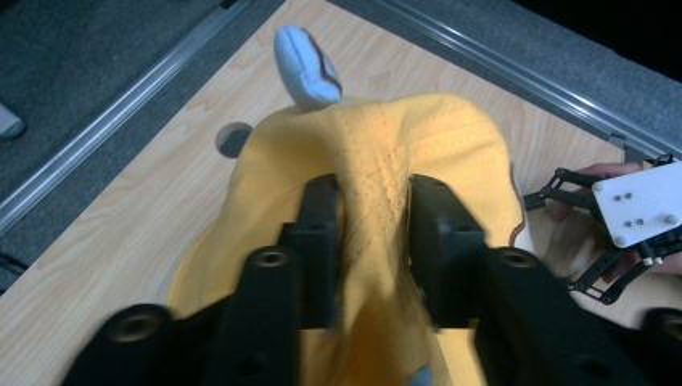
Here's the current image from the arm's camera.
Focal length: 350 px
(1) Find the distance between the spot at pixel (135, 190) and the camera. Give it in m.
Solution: About 0.397 meters from the camera.
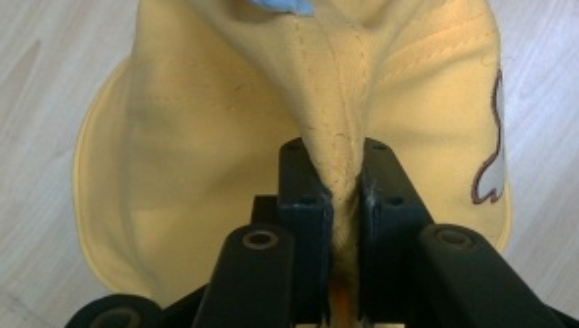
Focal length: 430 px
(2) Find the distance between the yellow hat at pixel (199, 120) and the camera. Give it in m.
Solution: About 0.136 meters from the camera.
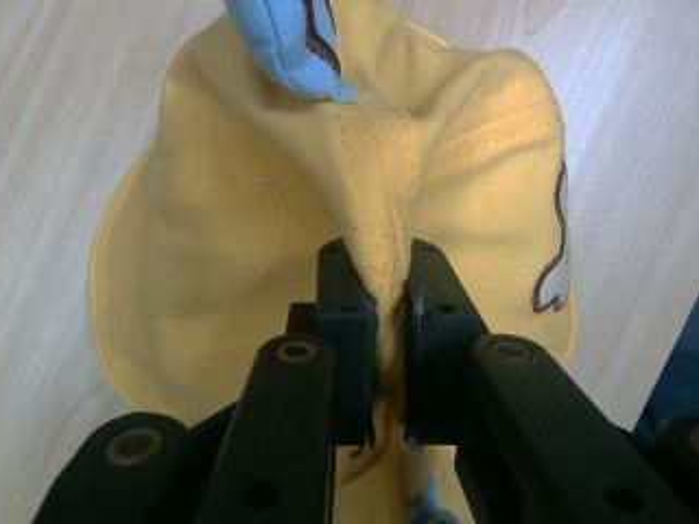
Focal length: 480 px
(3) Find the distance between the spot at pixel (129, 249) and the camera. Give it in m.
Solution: About 0.213 meters from the camera.
